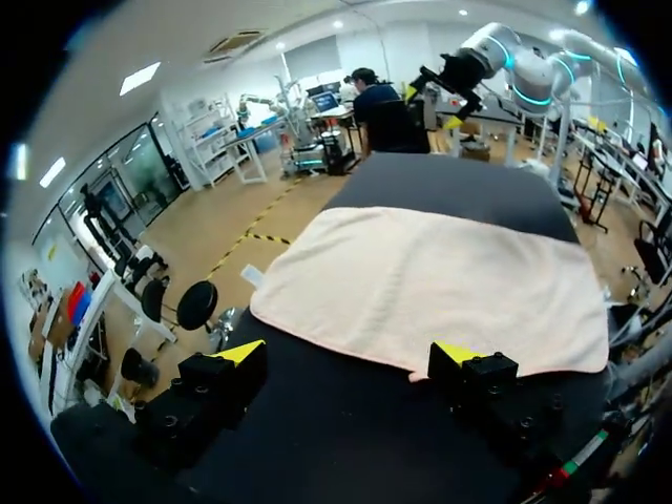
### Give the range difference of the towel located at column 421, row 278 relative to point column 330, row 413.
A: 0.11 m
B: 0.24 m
A

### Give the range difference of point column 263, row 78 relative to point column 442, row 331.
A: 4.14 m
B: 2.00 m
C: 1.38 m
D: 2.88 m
D

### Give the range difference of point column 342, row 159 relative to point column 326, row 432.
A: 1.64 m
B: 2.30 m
B

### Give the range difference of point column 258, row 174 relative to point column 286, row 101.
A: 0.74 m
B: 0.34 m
A

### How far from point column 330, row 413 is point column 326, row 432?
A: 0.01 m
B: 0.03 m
B

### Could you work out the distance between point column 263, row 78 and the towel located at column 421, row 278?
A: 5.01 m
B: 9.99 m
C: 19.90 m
A

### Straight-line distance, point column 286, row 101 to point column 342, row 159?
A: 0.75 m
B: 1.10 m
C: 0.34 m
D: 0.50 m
B

